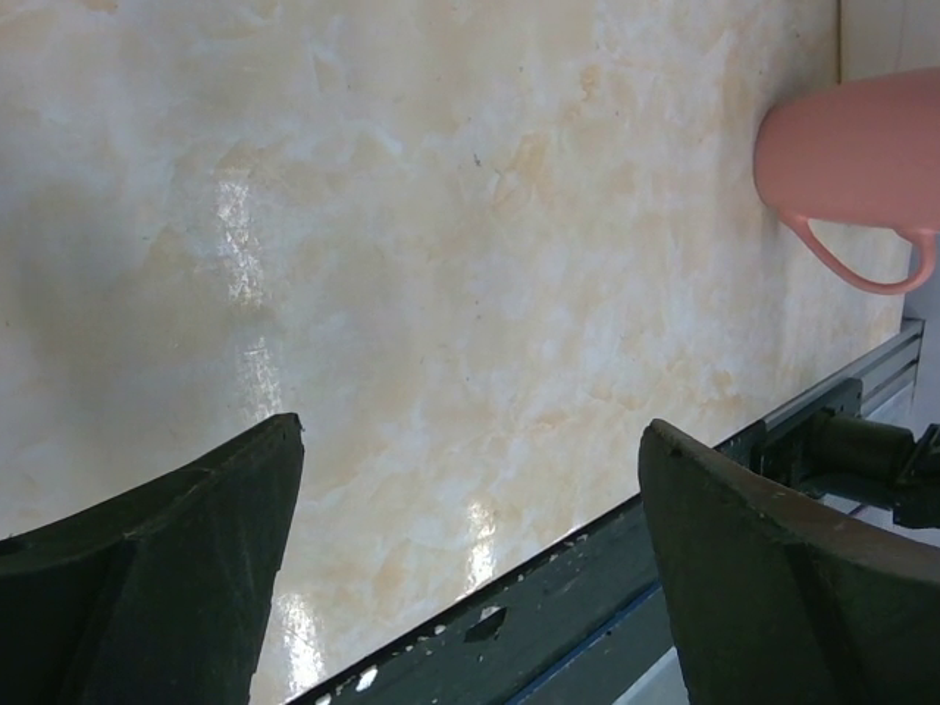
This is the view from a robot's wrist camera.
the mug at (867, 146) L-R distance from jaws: right by 20.6 cm
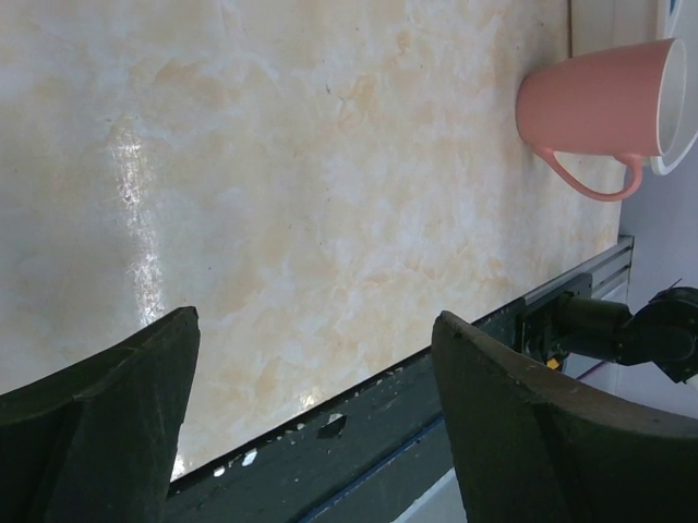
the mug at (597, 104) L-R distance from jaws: right by 21.0 cm
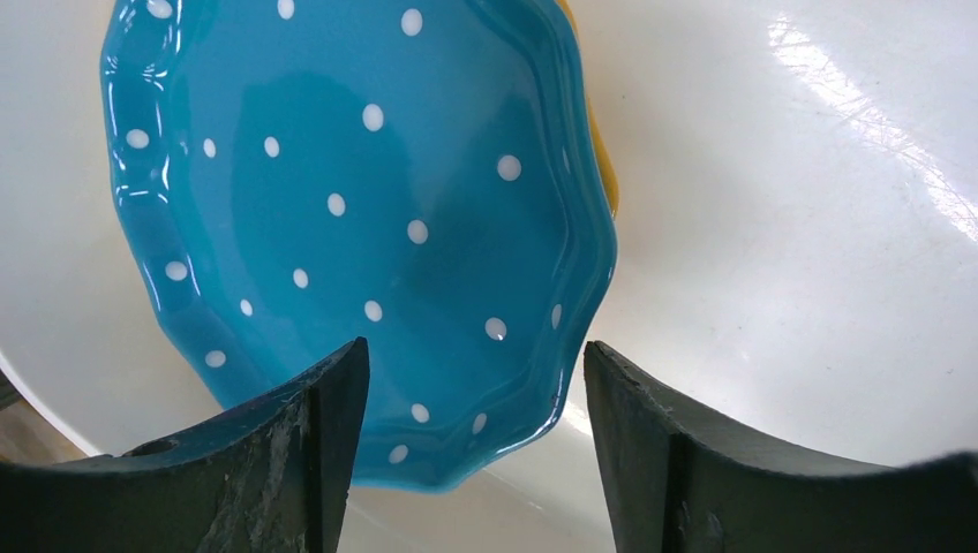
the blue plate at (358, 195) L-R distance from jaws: left by 3.9 cm
